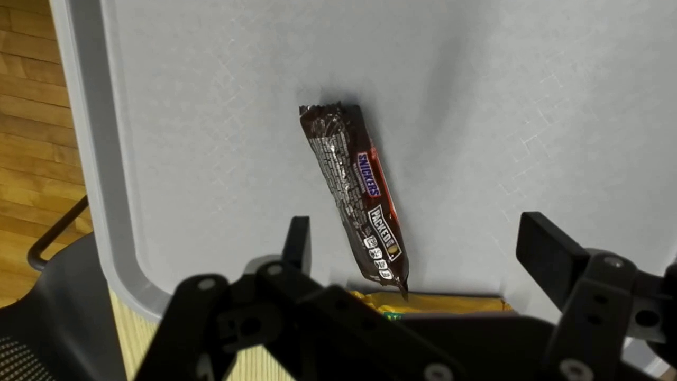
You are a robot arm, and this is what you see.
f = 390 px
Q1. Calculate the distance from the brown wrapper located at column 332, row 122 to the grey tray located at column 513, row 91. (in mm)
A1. 106

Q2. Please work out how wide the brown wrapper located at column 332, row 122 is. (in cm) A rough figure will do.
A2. 3

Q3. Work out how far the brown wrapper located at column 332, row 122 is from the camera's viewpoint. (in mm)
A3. 219

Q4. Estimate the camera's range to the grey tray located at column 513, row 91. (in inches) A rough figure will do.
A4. 9

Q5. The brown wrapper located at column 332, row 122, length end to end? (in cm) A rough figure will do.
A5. 12

